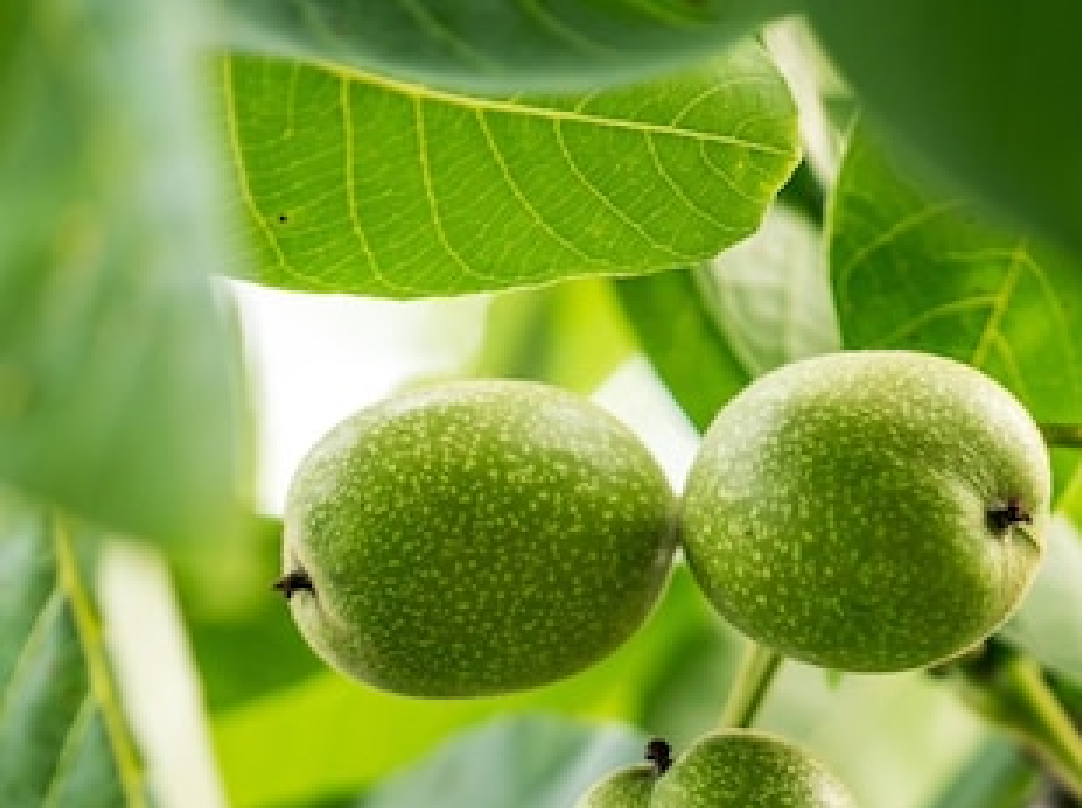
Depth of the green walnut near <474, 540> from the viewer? approx. 51.4 cm
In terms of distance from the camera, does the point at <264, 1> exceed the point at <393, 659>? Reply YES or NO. NO
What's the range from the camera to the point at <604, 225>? approx. 49.8 cm
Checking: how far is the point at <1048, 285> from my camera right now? approx. 55.2 cm
